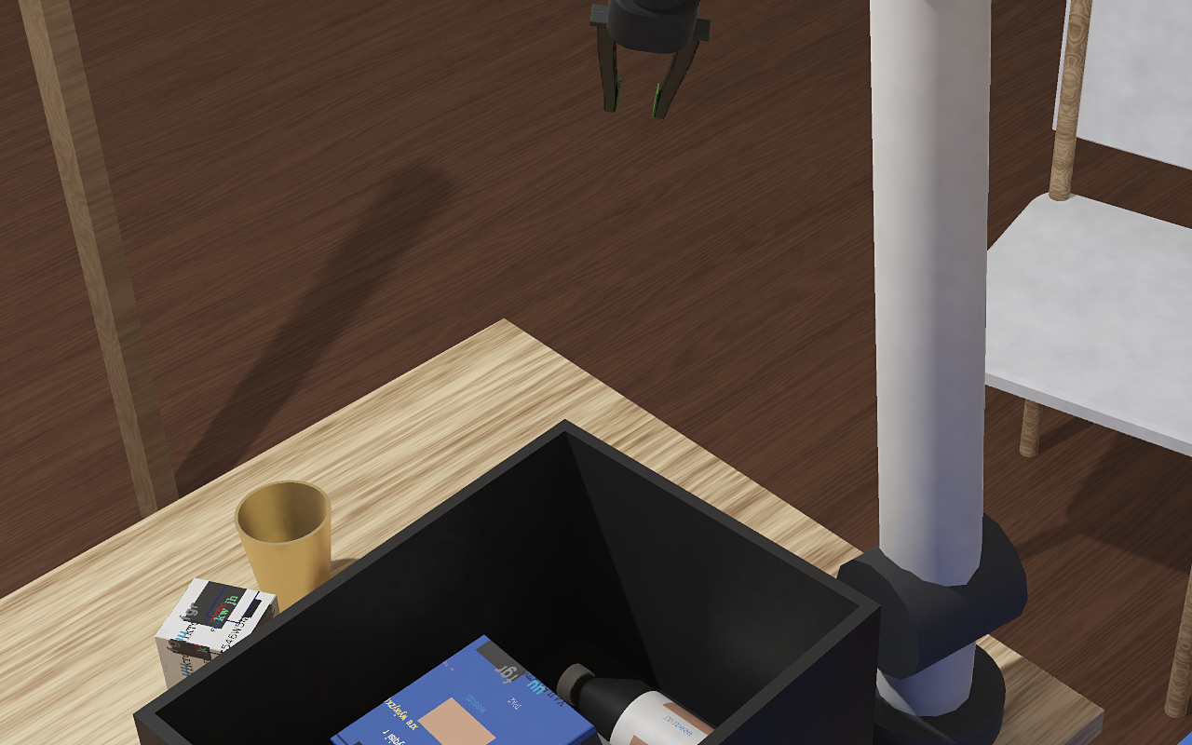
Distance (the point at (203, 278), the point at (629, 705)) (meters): 2.17
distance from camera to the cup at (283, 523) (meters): 1.72
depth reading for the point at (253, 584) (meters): 1.74
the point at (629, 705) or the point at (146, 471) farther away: point at (146, 471)
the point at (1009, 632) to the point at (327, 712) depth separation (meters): 1.34
